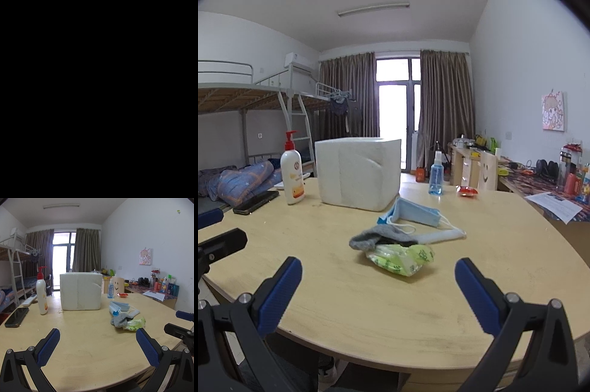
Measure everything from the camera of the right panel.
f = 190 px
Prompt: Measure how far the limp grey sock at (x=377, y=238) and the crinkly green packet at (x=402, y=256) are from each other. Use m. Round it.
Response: roughly 0.05m

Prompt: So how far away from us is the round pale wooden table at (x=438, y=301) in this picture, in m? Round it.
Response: roughly 0.19m

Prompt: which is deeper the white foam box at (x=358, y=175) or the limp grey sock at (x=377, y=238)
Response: the white foam box

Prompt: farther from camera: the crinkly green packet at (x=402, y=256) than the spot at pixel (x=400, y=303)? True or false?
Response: true

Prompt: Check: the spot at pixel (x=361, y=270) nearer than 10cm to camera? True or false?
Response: false

